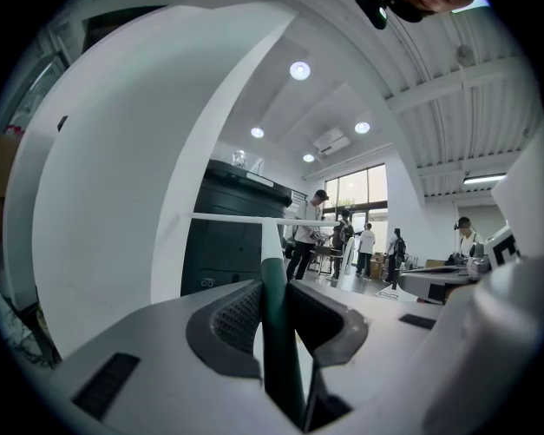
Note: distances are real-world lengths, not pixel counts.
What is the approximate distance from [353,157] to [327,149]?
117.1 centimetres

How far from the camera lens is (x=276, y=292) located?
94mm

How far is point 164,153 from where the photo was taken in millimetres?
99

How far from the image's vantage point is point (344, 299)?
6.4 centimetres

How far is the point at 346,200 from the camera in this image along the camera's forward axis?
5.456 metres

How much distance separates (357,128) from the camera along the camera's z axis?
138.24 inches

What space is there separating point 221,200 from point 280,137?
5.880m

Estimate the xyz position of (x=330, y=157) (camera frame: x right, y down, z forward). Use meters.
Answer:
(2.761, -2.852, 5.620)

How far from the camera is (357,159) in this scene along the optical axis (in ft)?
14.859

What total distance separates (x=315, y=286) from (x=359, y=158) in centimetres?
607.4

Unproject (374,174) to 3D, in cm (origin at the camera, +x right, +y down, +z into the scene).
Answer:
(417.8, -177.1, 441.2)

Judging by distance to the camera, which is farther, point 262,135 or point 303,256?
point 262,135

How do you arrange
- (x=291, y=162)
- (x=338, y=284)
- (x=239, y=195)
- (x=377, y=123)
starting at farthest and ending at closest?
1. (x=291, y=162)
2. (x=377, y=123)
3. (x=239, y=195)
4. (x=338, y=284)

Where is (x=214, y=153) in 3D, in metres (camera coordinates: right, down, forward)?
(-2.498, -2.798, 5.129)

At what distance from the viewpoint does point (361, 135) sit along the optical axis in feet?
12.425

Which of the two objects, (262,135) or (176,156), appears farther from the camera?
(262,135)

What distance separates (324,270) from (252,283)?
3.613m

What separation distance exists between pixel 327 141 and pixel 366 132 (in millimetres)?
1577

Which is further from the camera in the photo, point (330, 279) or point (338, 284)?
point (330, 279)

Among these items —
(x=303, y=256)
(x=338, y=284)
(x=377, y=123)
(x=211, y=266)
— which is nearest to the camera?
(x=338, y=284)

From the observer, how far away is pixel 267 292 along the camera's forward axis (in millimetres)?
95

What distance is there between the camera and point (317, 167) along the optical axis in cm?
630.9

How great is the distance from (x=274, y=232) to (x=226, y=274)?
460 mm
